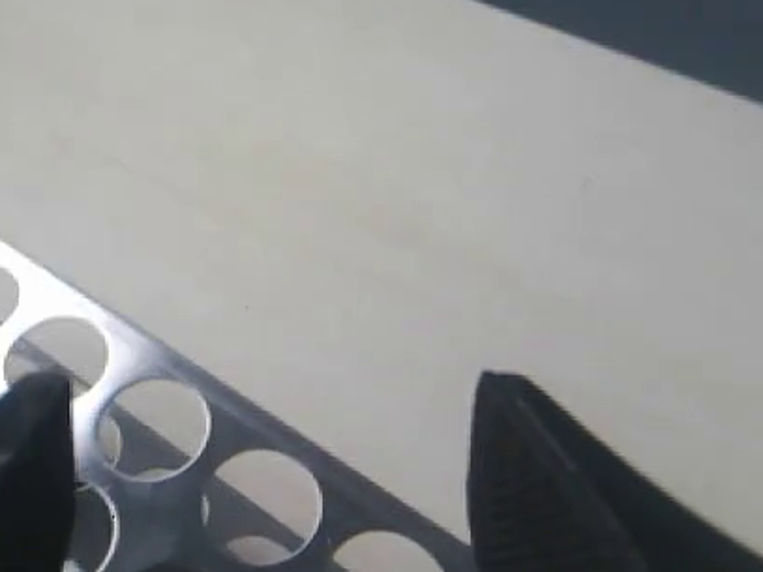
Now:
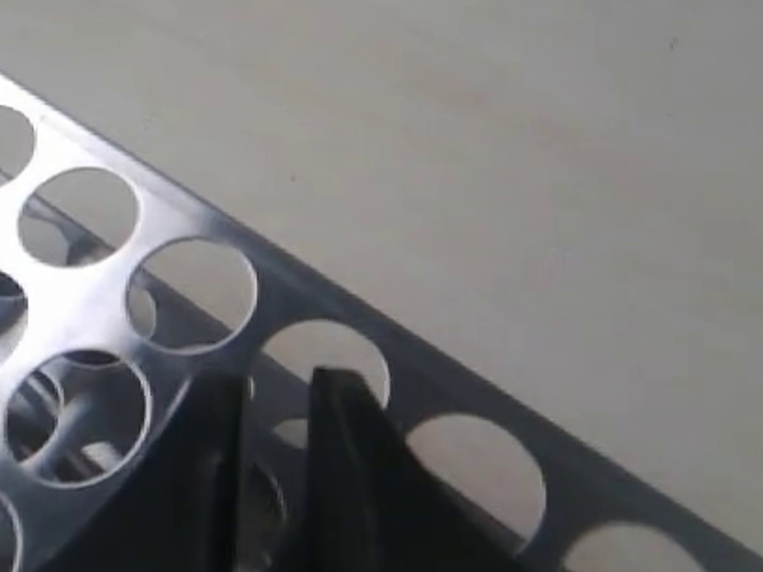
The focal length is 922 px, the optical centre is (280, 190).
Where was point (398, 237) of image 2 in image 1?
[343, 368]
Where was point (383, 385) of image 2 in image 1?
[316, 505]
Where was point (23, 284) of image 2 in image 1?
hidden
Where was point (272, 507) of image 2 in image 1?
out of view
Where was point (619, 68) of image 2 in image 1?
[540, 212]
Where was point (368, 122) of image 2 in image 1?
[316, 262]
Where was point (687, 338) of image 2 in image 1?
hidden
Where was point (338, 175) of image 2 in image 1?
[289, 310]
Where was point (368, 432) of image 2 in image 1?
on the gripper
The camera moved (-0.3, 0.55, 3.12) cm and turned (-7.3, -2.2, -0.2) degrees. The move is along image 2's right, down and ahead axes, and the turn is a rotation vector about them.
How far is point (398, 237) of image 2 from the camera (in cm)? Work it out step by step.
In image 1: (343, 368)
Lens distortion: small
With the camera's turn undone = (343, 368) rotated by (7.3, 2.2, 0.2) degrees = (377, 249)
Disparity in x = 377 - 398 = -21 px
Pixels from centre = 377 - 280 = 97 px
Depth = (focal length * move right - pixels from centre * move ahead) / disparity = (922 * (-0.3) - 97 * 3.12) / (-21) = (-276.6 - 302.64) / (-21) = -579.24 / (-21) = 27.6 cm
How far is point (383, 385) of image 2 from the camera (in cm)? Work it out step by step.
In image 1: (316, 505)
Lens distortion: small
With the camera's turn undone = (316, 505) rotated by (7.3, 2.2, 0.2) degrees = (349, 379)
Disparity in x = 349 - 383 = -34 px
Pixels from centre = 349 - 280 = 69 px
Depth = (focal length * move right - pixels from centre * move ahead) / disparity = (922 * (-0.3) - 69 * 3.12) / (-34) = (-276.6 - 215.28) / (-34) = -491.88 / (-34) = 14.5 cm
